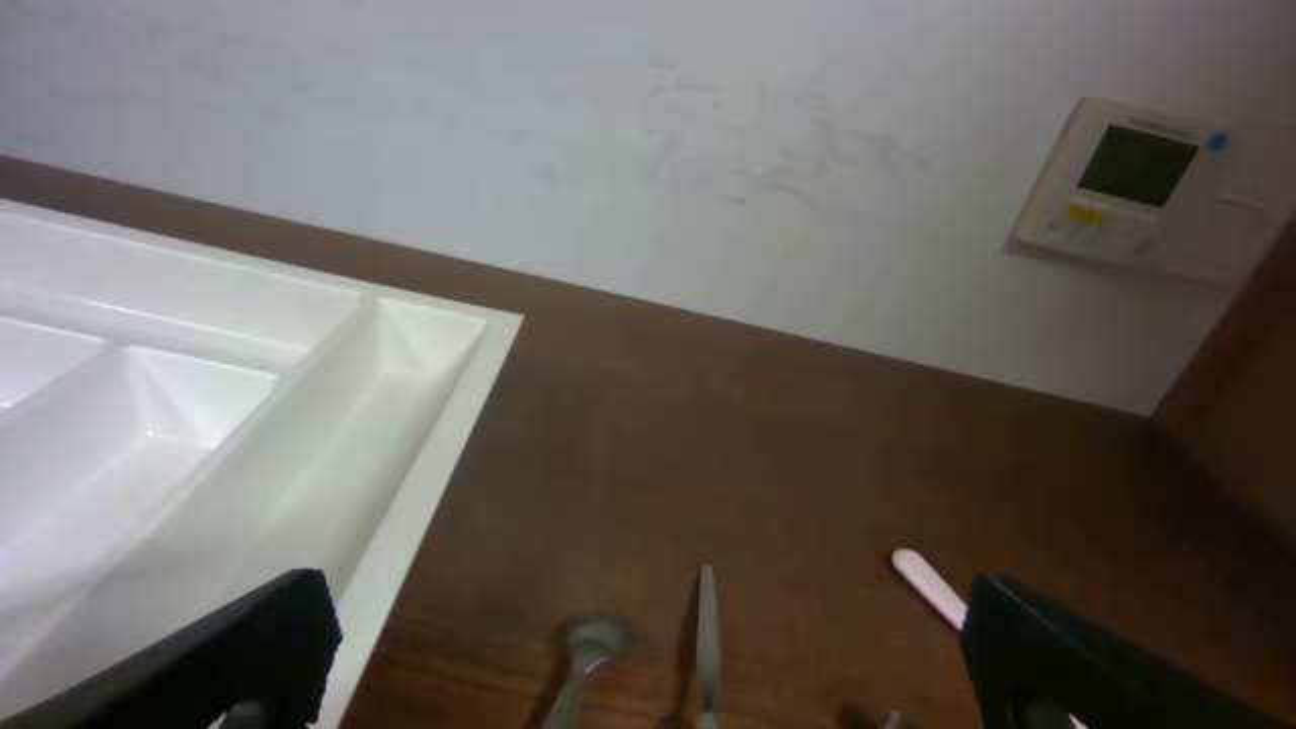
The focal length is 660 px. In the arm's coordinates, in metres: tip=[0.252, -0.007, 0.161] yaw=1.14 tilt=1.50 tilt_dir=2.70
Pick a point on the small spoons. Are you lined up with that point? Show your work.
Small spoons: pixel (584, 659)
Where the gripper would land, going straight down: below the picture
Gap right in the picture: about 0.013 m
Gap up in the picture: about 0.120 m
Picture right, in the arm's axes = (cos(yaw), sin(yaw)) = (cos(1.14), sin(1.14)) = (0.418, 0.909)
Picture up, in the arm's axes = (-sin(yaw), cos(yaw)) = (-0.909, 0.418)
Move = gap right * picture right + gap up * picture up = 0.013 * (0.418, 0.909) + 0.120 * (-0.909, 0.418) = (-0.104, 0.062) m
Target = tip + move = (0.252, -0.007) + (-0.104, 0.062) = (0.148, 0.055) m
Distance to move = sqrt((-0.104)^2 + 0.062^2) = 0.121 m
Lined up (within 0.02 m)? 0.121 >= 0.02, so no
